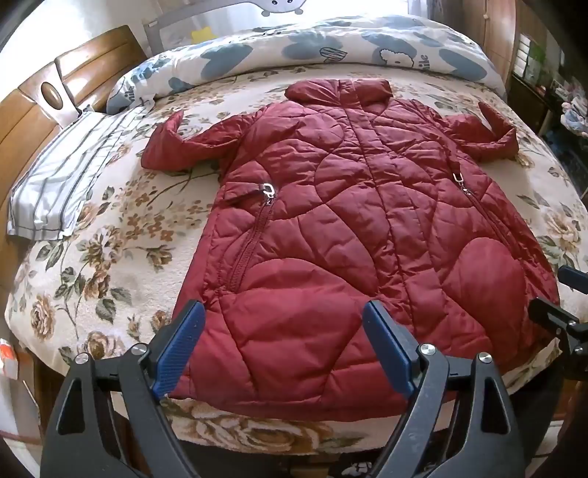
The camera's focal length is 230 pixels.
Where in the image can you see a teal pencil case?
Not in view
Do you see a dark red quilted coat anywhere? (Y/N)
Y
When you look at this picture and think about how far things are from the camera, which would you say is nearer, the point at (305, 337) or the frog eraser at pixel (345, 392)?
Not in this picture
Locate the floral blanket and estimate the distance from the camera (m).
(110, 257), 0.34 metres
